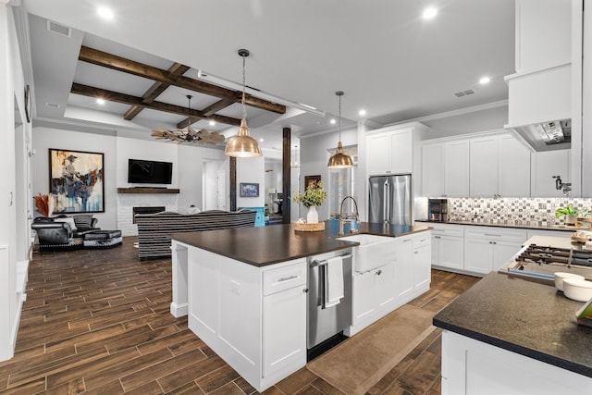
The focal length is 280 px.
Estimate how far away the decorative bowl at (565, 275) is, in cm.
129.5
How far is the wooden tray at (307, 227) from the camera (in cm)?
330.9
